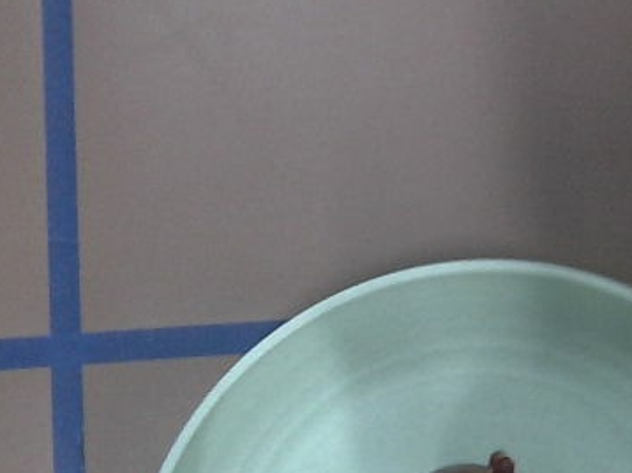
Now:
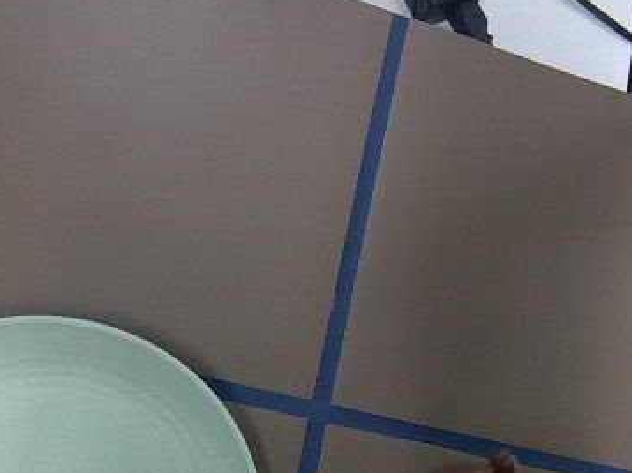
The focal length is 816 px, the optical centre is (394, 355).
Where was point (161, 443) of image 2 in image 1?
[609, 421]
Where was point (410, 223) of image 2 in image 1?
out of view
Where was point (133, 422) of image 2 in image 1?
[556, 399]
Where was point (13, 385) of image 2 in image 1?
[369, 392]
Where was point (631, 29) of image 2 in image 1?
out of view
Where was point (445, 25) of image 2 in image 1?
out of view
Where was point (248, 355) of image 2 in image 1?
out of view
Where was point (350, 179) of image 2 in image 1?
out of view
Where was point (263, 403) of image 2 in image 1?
out of view
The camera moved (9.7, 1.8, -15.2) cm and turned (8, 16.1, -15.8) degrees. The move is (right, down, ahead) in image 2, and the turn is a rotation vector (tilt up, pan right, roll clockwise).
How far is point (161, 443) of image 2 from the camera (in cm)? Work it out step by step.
In image 1: (609, 421)
Lens distortion: small
Without the rotation = (609, 421) rotated by (-8, -16.1, 15.8) degrees = (338, 558)
Disparity in x = 338 - 161 = 177 px
Pixels from centre = 338 - 394 = -56 px
Depth = (focal length * move right - pixels from centre * move ahead) / disparity = (816 * 9.7 - (-56) * (-15.2)) / 177 = (7915.2 - 851.2) / 177 = 7064 / 177 = 39.9 cm
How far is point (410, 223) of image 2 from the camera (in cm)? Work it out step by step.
In image 1: out of view, so can't triangulate
Estimated depth ≈ 46.0 cm
